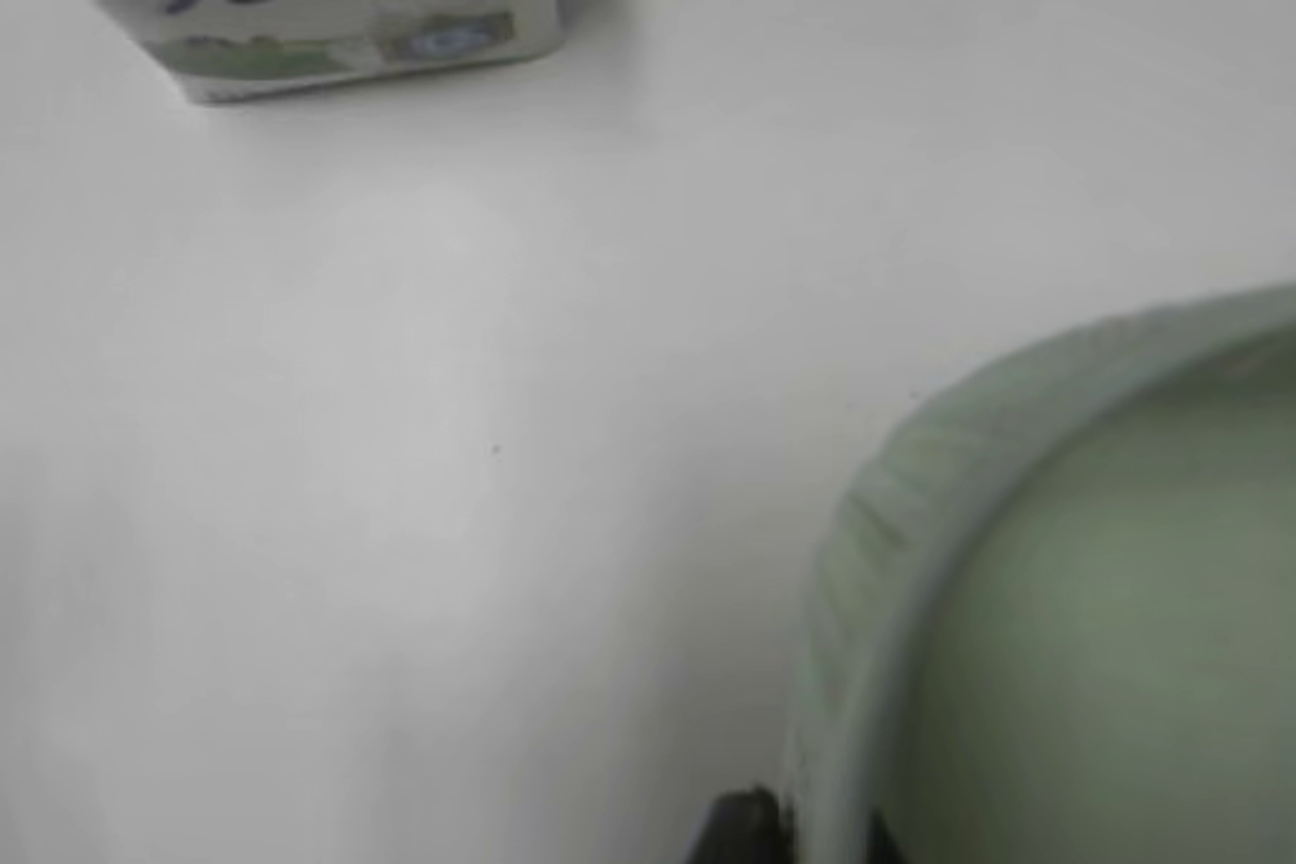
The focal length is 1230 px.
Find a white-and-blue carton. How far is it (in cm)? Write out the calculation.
Position in the image: (342, 38)
Edge pixels: (144, 52), (548, 52)
Apparent span = 548 − 144 = 404 px
Real span ≈ 6.2 cm
Distance = focal length × real span ÷ apparent span = 1230 × 6.2 ÷ 404 = 18.9 cm
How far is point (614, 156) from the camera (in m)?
0.21
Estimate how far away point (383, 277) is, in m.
0.21
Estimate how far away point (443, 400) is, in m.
0.21
